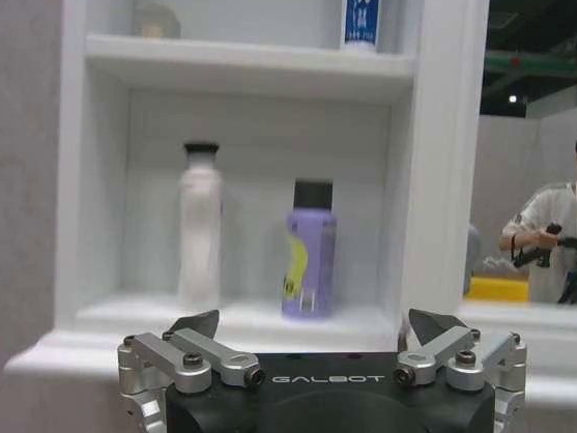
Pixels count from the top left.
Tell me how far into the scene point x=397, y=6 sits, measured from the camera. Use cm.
38.1 centimetres
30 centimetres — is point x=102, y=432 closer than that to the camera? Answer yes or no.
no
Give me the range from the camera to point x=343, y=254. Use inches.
16.0 inches
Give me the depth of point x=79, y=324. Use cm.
32.5 centimetres
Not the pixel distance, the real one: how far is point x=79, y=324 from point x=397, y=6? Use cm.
39.7 centimetres
